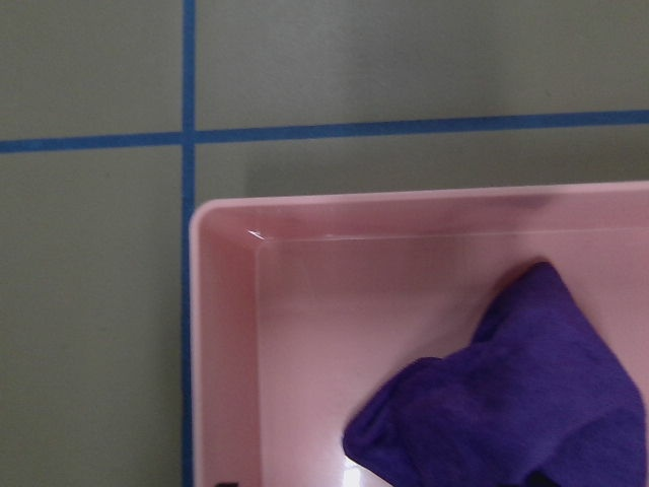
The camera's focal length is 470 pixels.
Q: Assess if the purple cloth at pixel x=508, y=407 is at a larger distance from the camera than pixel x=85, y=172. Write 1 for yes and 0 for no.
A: 0
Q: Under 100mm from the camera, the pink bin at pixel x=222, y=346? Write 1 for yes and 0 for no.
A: 0
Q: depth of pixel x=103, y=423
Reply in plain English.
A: The depth is 334mm.
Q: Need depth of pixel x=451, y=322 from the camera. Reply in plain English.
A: I'd estimate 318mm.
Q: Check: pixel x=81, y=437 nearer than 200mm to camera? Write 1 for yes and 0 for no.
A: 0
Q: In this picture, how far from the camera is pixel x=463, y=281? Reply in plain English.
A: Maybe 320mm.
